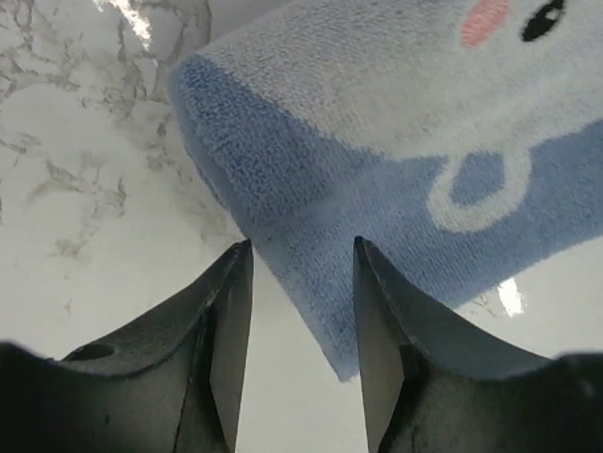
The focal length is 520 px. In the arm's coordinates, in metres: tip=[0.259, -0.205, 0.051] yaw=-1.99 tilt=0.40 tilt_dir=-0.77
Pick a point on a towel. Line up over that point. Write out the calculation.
Towel: at (498, 94)
Going straight down, the gripper lands at: (296, 238)
Gap right in the image ≈ 0.060 m
Gap up in the image ≈ 0.040 m
Image right, in the arm's axes = (cos(yaw), sin(yaw)) = (cos(-1.99), sin(-1.99)) = (-0.407, -0.913)
Image up, in the arm's axes = (-sin(yaw), cos(yaw)) = (0.913, -0.407)
Move = gap right × image right + gap up × image up = 0.060 × (-0.407, -0.913) + 0.040 × (0.913, -0.407) = (0.012, -0.071) m
Goal = tip + move = (0.259, -0.205) + (0.012, -0.071) = (0.271, -0.276) m
Length of the move = √(0.012² + (-0.071)²) = 0.072 m
Already lined up (within 0.02 m)? 0.072 ≥ 0.02, so no
